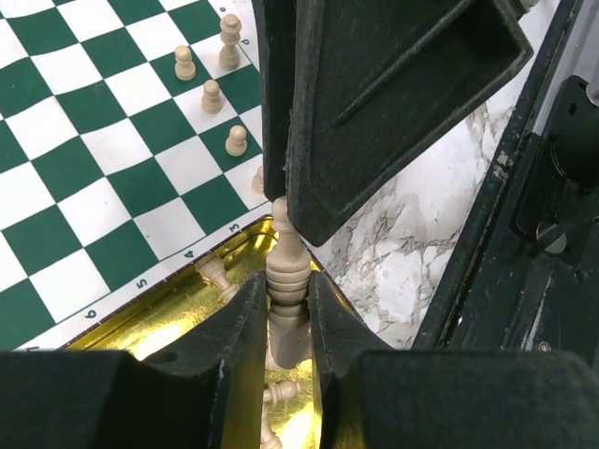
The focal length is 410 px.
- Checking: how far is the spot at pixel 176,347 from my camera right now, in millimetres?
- It's 80 millimetres away.
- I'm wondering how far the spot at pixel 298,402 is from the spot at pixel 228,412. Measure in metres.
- I'd say 0.224 metres.
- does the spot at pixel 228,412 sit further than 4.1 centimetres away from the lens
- yes
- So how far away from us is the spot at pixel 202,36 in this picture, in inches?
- It's about 13.5 inches away.
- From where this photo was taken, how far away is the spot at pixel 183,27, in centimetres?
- Looks like 34.2 centimetres.
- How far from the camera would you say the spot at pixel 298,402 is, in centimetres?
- The spot at pixel 298,402 sits about 26.6 centimetres away.
